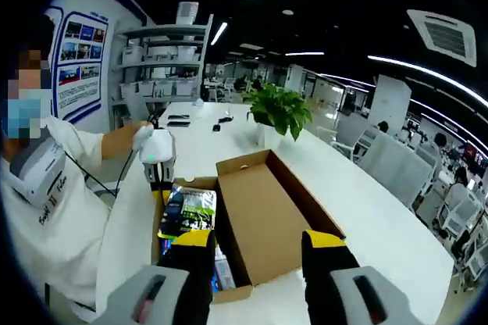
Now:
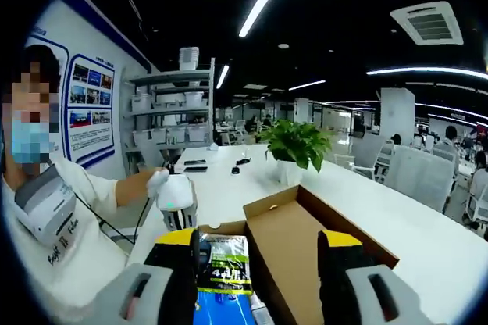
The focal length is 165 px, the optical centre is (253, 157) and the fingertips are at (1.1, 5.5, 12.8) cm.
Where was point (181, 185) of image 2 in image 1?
[164, 140]
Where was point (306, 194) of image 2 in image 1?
[275, 160]
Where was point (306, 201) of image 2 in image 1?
[274, 166]
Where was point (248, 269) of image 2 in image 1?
[214, 222]
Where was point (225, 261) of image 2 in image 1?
[194, 213]
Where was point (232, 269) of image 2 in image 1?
[200, 220]
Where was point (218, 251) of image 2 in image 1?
[189, 203]
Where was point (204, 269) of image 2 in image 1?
[175, 220]
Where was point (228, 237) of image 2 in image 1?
[200, 190]
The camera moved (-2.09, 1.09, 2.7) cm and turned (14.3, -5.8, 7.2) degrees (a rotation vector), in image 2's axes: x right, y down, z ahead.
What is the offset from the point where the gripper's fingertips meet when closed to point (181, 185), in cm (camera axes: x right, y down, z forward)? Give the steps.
Same point in image 1: (164, 140)
Lens distortion: too large to triangulate
Estimated depth ~ 28.4 cm
Right of the camera ~ -13.5 cm
Down from the camera ~ 5.2 cm
From the fingertips = (right, down, depth) - fingertips = (-13.5, 5.2, 28.4) - (1.1, 5.5, 12.8) = (-14.6, -0.3, 15.6) cm
Would closing now pinch that exact spot? no
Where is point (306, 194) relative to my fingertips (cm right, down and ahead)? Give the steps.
Same point in image 1: (275, 160)
Lens distortion: too large to triangulate
Estimated depth ~ 36.8 cm
Right of the camera ~ 12.4 cm
Down from the camera ~ 8.8 cm
From the fingertips = (right, down, depth) - fingertips = (12.4, 8.8, 36.8) - (1.1, 5.5, 12.8) = (11.3, 3.3, 24.0) cm
Would closing now pinch that exact spot? no
